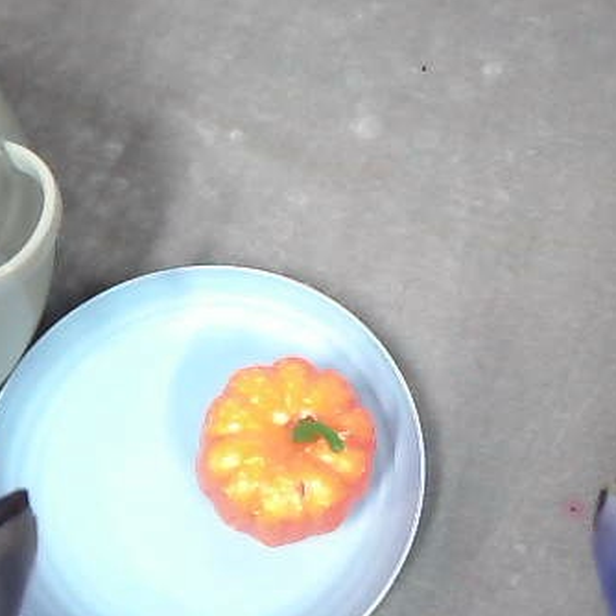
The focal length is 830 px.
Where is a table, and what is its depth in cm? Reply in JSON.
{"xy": [598, 189], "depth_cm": 47.3}
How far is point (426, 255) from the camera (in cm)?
45.4
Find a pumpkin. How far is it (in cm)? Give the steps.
Position in the image: (286, 450)
Opposite edges: (246, 532), (327, 370)
Apparent size = √((327 − 246)² + (532 − 370)²) = 181 px
True size ≈ 7.8 cm
Distance = focal length × true size ÷ apparent size = 830 × 7.8 ÷ 181 = 35.8 cm
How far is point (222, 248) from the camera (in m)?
0.454
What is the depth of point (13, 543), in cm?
10.0
